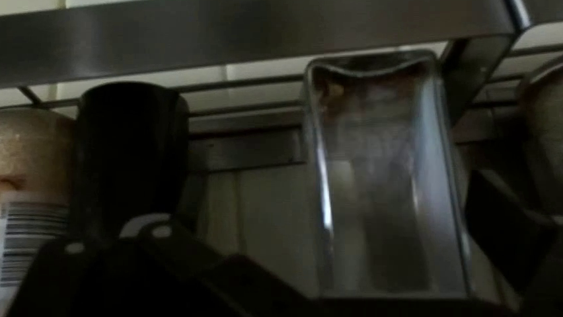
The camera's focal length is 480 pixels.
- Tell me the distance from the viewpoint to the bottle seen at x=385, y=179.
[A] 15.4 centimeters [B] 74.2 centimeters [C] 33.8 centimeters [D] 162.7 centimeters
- A
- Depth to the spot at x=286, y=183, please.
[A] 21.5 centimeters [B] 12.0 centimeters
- A
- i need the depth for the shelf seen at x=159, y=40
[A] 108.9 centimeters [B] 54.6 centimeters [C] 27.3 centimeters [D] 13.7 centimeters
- D
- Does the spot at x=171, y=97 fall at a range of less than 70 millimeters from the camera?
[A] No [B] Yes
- A
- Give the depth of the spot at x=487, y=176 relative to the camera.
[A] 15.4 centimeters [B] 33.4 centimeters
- A
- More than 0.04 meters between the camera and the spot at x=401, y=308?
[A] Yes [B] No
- A
